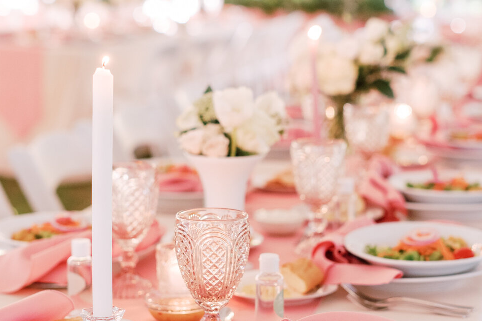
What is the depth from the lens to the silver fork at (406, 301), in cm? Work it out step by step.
Edges: (342, 288), (472, 312)
Actual span across the view ≈ 18.6 cm
Span in pixels = √((472 − 342)² + (312 − 288)²) = 132 px
Focal length ≈ 850 px
Distance from the camera = focal length × actual span / span in pixels = 850 × 18.6 / 132 = 119.8 cm
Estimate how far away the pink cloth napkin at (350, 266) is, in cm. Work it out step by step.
Edges: (346, 223), (382, 284)
Actual span across the view ≈ 10.6 cm
Span in pixels = √((382 − 346)² + (284 − 223)²) = 71 px
Distance from the camera = focal length × actual span / span in pixels = 850 × 10.6 / 71 = 126.9 cm
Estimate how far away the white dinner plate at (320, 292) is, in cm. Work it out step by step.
Edges: (242, 276), (334, 292)
Actual span across the view ≈ 13.5 cm
Span in pixels = √((334 − 242)² + (292 − 276)²) = 93 px
Distance from the camera = focal length × actual span / span in pixels = 850 × 13.5 / 93 = 123.4 cm
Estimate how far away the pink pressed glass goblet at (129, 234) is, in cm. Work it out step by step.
Edges: (135, 161), (135, 298)
Actual span across the view ≈ 20.8 cm
Span in pixels = 298 − 161 = 137 px
Distance from the camera = focal length × actual span / span in pixels = 850 × 20.8 / 137 = 129.1 cm
